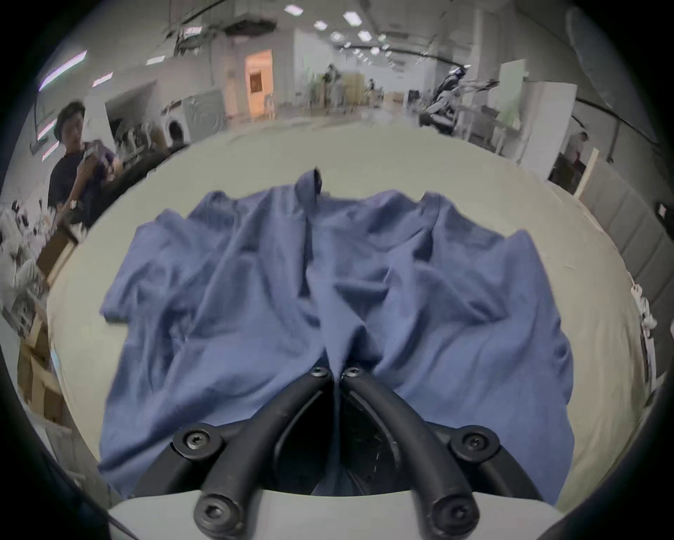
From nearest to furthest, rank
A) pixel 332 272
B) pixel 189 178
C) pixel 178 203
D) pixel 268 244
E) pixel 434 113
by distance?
1. pixel 332 272
2. pixel 268 244
3. pixel 178 203
4. pixel 189 178
5. pixel 434 113

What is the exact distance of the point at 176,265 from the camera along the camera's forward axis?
0.155 m

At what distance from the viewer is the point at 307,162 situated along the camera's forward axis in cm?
32.0

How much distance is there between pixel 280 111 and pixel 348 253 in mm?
6661

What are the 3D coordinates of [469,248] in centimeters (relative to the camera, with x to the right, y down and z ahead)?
(13.6, -2.3, 17.7)

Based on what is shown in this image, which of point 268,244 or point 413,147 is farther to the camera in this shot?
point 413,147

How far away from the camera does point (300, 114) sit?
4073mm

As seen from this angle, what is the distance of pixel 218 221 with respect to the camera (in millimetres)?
195

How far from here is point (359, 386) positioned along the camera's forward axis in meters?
0.077

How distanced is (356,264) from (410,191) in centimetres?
17.2

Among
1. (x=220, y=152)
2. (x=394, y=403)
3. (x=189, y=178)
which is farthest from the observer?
(x=220, y=152)

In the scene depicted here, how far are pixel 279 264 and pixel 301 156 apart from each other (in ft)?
0.938

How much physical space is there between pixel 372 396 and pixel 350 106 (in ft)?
23.606

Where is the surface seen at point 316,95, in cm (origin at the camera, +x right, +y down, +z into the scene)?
(-60.0, -518.3, 440.2)

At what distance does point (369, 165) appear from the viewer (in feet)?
1.041

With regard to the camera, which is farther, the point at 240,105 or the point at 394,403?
the point at 240,105

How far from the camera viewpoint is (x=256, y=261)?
164mm

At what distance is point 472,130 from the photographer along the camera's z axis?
11.143ft

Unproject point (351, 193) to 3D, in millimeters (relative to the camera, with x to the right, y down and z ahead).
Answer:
(18, -100, 246)

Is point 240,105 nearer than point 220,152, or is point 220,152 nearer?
point 220,152

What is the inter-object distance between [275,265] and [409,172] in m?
0.287

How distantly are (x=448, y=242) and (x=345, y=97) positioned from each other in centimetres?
741.2

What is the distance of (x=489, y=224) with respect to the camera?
22.1 centimetres
